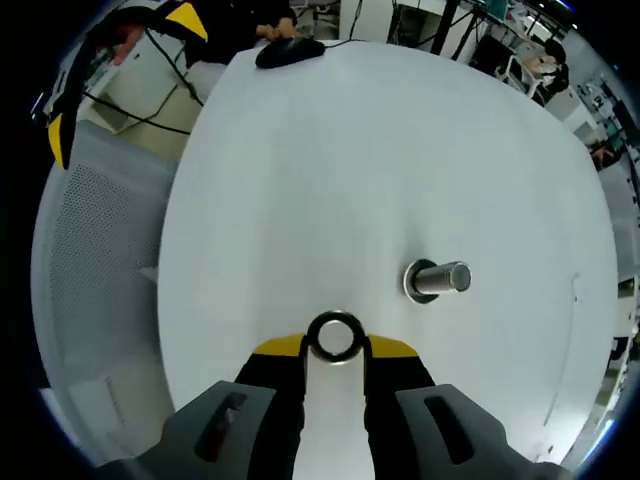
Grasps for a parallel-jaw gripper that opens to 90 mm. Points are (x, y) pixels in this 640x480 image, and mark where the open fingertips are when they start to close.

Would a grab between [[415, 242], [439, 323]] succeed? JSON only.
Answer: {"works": true}

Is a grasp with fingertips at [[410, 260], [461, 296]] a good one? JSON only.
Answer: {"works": true}

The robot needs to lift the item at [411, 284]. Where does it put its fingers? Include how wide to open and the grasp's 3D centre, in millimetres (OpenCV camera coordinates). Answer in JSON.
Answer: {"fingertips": [[434, 251], [438, 308]], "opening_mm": 40, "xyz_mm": [75, 24, 131]}

